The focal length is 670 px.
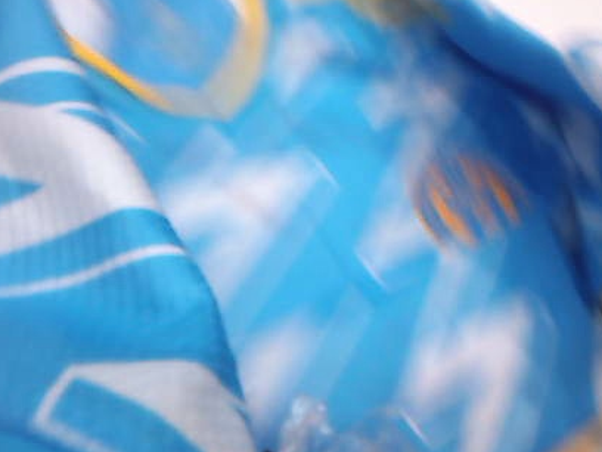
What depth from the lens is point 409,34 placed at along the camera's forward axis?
1.250ft

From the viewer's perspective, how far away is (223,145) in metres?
0.287

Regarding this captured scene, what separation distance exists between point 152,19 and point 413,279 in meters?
0.171

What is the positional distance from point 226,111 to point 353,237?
0.267 feet

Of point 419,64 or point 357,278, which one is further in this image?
point 419,64

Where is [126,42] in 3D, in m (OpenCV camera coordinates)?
(-0.078, -0.082, 0.299)

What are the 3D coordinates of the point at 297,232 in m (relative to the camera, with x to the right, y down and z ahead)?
(-0.001, 0.003, 0.272)

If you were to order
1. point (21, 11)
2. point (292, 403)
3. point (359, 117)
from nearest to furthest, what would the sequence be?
point (292, 403), point (21, 11), point (359, 117)

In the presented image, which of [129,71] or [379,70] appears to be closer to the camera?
[129,71]

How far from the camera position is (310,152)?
30.4cm

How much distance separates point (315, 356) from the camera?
0.791 feet

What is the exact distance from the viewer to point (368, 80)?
1.148ft

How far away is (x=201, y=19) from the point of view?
0.328m

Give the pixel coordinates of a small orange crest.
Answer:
(468, 200)

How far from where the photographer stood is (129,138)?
27.0 cm

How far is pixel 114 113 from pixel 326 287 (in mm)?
112

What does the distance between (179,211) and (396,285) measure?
92 mm

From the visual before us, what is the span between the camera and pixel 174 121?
28.4 centimetres
